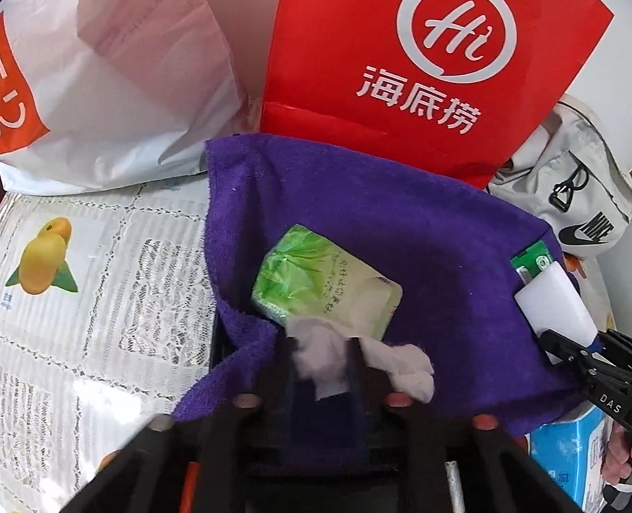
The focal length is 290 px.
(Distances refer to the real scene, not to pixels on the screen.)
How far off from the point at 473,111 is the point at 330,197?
13.3 centimetres

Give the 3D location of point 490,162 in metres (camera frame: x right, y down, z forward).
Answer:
(0.159, -0.089, 0.215)

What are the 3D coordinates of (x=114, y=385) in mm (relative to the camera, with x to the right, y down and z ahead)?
(-117, 72, 122)

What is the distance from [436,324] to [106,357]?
221 mm

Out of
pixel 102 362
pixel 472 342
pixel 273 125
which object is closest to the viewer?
pixel 102 362

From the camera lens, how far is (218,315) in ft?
0.419

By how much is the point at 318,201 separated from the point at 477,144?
0.146 metres

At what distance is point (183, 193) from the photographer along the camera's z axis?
0.194 meters

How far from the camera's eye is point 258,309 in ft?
0.481

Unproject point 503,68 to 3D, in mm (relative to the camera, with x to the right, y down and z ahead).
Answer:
(130, -137, 135)

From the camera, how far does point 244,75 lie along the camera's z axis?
18.9 centimetres

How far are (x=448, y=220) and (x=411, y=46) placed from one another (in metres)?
0.155

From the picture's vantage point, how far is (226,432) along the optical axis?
61 millimetres

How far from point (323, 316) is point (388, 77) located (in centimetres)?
16.3

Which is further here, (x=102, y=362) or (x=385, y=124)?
(x=385, y=124)

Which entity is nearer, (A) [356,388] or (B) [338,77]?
(A) [356,388]

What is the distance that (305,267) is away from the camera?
155 mm

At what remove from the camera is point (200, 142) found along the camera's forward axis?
0.579 ft

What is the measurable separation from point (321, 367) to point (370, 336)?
0.128 ft

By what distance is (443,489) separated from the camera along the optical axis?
0.041 meters

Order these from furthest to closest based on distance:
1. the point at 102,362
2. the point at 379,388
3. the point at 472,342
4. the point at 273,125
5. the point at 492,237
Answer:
the point at 492,237, the point at 273,125, the point at 472,342, the point at 102,362, the point at 379,388

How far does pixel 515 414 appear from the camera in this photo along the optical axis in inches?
6.28

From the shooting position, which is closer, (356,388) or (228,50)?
(356,388)
